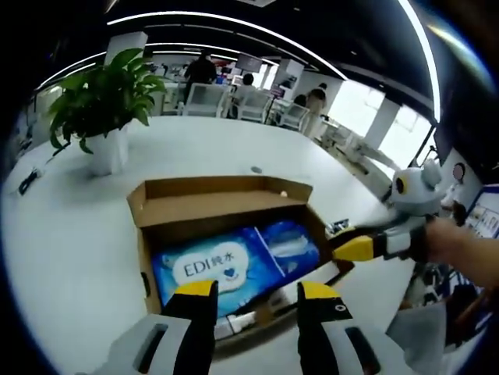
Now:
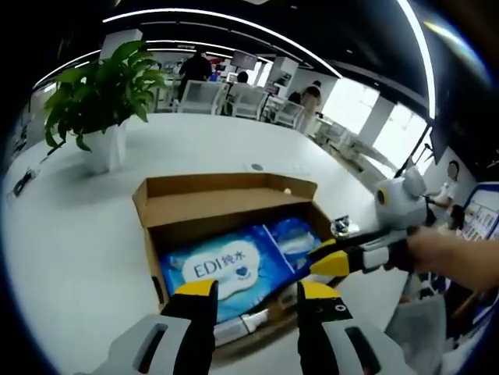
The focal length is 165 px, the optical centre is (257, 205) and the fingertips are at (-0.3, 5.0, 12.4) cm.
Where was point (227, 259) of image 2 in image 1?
[216, 260]
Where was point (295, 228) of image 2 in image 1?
[287, 231]
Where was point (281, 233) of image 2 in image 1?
[272, 236]
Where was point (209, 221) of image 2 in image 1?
[202, 222]
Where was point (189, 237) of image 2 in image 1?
[182, 238]
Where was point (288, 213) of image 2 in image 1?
[282, 216]
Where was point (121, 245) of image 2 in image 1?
[117, 245]
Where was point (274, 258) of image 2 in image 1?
[265, 260]
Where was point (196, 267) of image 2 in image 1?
[186, 267]
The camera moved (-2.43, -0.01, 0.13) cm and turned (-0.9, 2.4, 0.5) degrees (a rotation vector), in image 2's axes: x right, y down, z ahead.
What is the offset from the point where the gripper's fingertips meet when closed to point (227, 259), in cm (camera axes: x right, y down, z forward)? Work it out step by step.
Same point in image 1: (216, 260)
Lens distortion: small
Without the rotation = (216, 260) rotated by (0.9, -2.4, -0.5) degrees = (209, 258)
Shift in x = 209 - 227 = -18 px
Pixels from centre = 209 - 257 = -48 px
Depth = (focal length × move right - pixels from centre × move ahead) / shift = (165 × (-2.43) - (-48) × 0.13) / (-18) = (-400.95 - (-6.24)) / (-18) = -394.71 / (-18) = 21.9 cm
Right of the camera ≈ -4.2 cm
Down from the camera ≈ 7.5 cm
From the fingertips = (right, down, depth) - fingertips = (-4.2, 7.5, 21.9) - (-0.3, 5.0, 12.4) = (-3.9, 2.5, 9.5) cm
Would the fingertips close on that exact spot? no
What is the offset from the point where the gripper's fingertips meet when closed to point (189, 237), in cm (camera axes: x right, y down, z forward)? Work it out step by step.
Same point in image 1: (182, 238)
Lens distortion: too large to triangulate
Depth ≈ 21.0 cm
Right of the camera ≈ -9.3 cm
Down from the camera ≈ 4.4 cm
From the fingertips = (right, down, depth) - fingertips = (-9.3, 4.4, 21.0) - (-0.3, 5.0, 12.4) = (-9.0, -0.6, 8.6) cm
Would the fingertips close on that exact spot? no
